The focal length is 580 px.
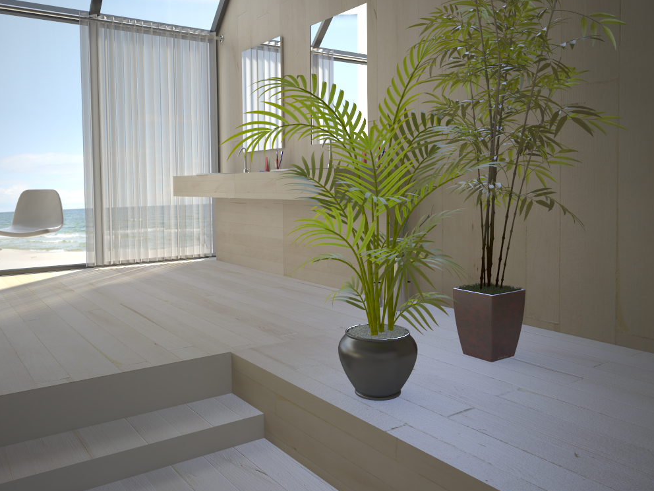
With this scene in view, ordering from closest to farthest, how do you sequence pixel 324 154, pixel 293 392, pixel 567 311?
pixel 293 392 < pixel 567 311 < pixel 324 154

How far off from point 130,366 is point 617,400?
171cm

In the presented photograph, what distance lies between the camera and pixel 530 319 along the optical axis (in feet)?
9.30

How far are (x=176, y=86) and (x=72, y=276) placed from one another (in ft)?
6.22

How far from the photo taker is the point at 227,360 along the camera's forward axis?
2.44 metres

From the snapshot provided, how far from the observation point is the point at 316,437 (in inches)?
76.8

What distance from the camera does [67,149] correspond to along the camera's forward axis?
13996 mm

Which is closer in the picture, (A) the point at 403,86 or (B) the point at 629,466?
(B) the point at 629,466

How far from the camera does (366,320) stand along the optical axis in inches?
117

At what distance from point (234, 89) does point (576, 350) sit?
382 cm

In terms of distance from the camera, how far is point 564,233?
265 cm

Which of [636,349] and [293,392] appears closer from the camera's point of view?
[293,392]

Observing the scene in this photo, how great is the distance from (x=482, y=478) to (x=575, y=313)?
4.84 ft

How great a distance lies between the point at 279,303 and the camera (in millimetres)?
3428

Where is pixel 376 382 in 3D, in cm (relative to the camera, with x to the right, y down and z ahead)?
(15, 42, 183)

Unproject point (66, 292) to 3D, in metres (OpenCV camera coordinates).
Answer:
(-1.70, 0.31, 3.83)

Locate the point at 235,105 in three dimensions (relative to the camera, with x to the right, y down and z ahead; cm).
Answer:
(-82, -126, 520)

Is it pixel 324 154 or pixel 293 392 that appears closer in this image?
pixel 293 392

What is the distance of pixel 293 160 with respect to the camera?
14.7ft

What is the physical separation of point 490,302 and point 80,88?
46.2 feet

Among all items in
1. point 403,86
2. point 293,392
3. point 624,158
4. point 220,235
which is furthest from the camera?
point 220,235

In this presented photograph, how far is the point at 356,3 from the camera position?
372cm

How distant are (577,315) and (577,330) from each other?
2.7 inches
